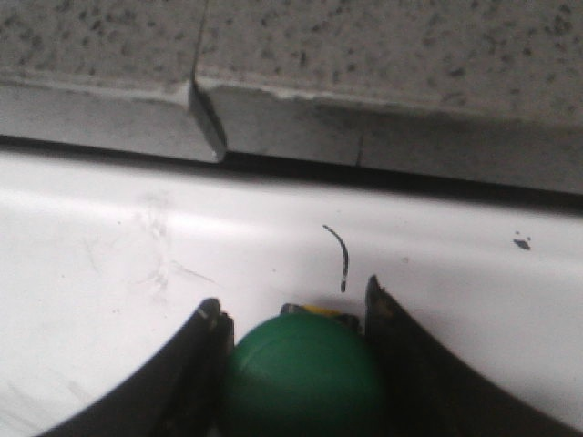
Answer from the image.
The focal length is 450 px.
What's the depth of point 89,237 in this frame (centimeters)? 18.6 cm
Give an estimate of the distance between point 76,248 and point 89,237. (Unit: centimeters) 0.7 cm
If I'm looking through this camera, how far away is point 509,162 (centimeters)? 11.3 cm
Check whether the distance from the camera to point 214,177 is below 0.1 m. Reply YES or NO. NO
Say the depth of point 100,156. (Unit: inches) 7.6 in
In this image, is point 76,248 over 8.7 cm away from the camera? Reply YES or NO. YES
